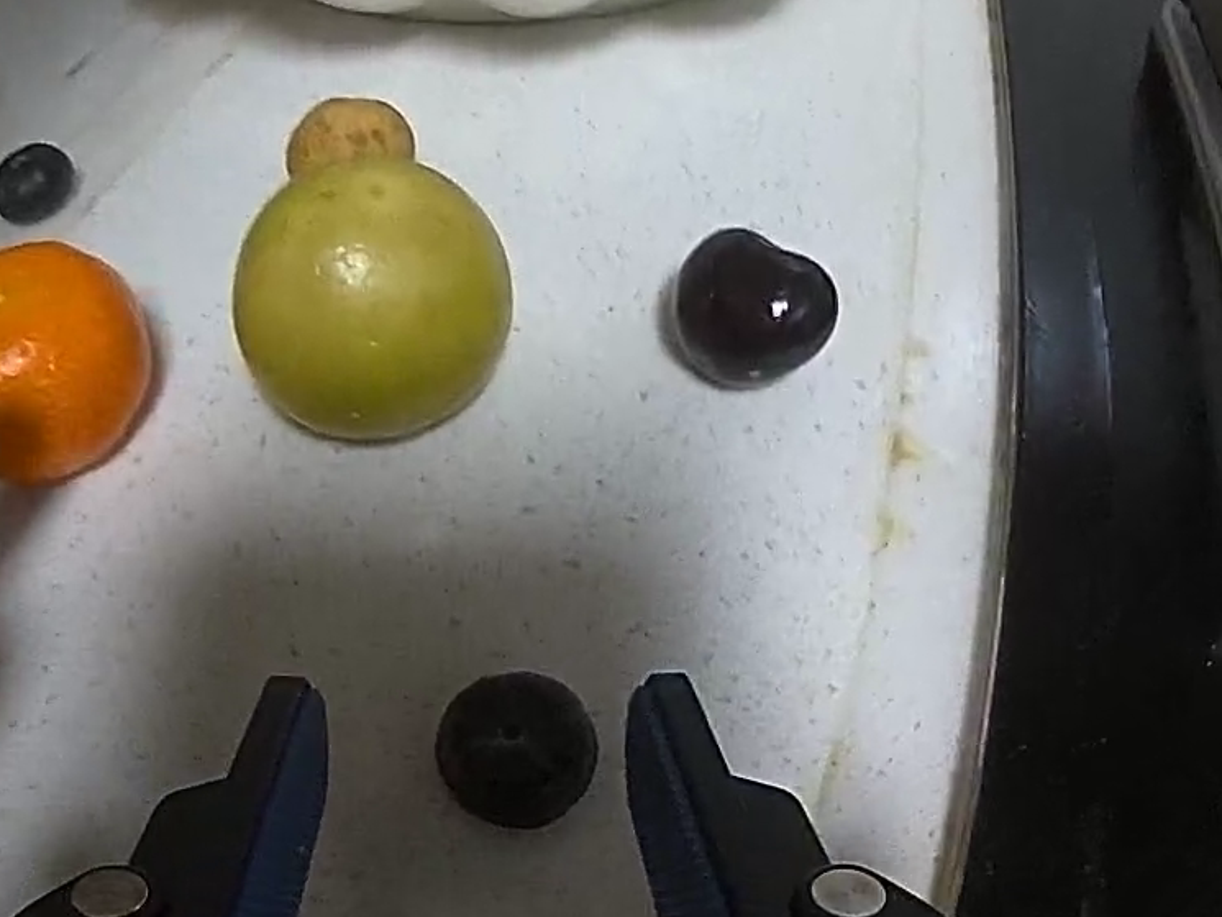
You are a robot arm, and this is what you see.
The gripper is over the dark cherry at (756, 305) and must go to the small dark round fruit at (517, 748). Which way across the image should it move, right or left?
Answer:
Left
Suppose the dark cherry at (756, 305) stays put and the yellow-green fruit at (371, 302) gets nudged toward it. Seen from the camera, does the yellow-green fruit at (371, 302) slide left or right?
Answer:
Right
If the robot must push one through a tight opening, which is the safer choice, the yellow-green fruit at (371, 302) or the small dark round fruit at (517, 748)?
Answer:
The small dark round fruit
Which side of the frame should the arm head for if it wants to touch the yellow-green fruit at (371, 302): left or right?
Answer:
Left
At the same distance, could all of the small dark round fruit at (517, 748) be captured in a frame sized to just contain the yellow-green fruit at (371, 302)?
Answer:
Yes
